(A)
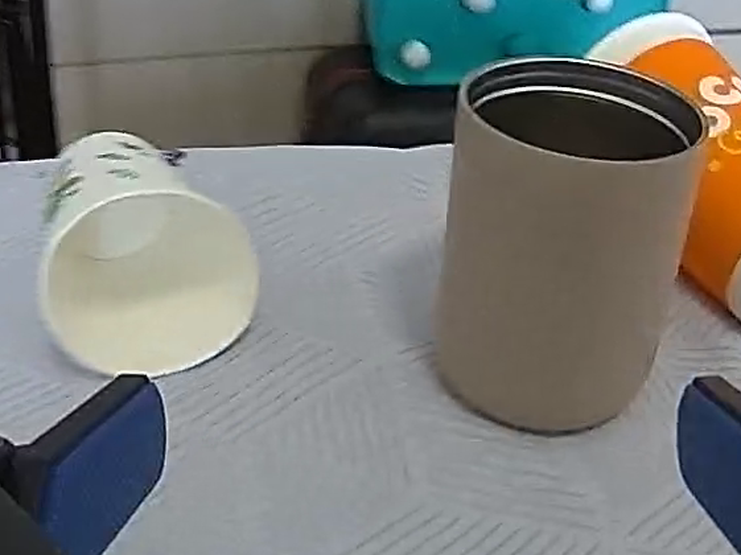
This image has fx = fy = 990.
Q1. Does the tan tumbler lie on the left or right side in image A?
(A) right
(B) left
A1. (A) right

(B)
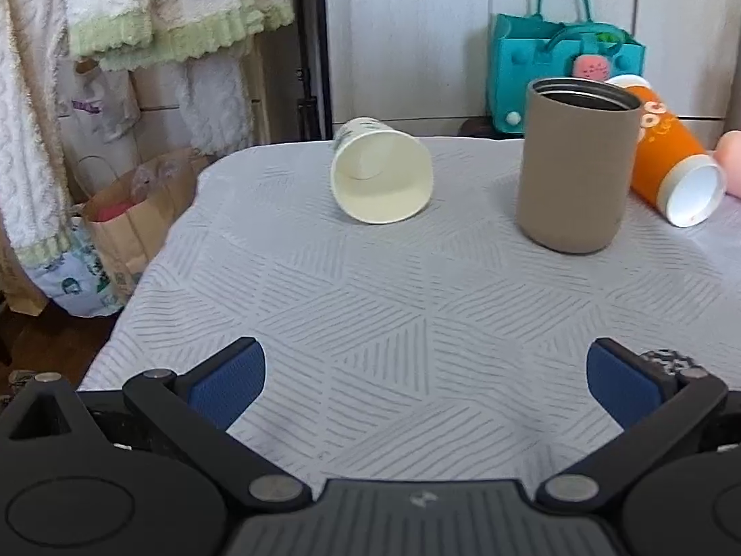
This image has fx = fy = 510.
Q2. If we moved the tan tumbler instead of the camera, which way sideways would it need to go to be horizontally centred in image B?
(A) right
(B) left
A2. (B) left

